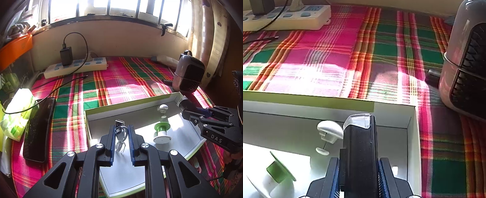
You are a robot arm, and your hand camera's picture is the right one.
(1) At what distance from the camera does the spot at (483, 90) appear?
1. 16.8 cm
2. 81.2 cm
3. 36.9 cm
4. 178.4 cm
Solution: 1
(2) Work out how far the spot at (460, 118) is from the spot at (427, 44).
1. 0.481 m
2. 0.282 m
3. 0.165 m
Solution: 3
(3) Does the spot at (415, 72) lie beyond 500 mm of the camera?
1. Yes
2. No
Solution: 2
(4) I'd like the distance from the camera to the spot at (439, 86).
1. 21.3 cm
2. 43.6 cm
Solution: 1
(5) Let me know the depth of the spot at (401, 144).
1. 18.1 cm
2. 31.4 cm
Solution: 1
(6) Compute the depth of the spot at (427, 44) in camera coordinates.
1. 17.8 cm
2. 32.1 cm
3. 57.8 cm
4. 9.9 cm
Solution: 2
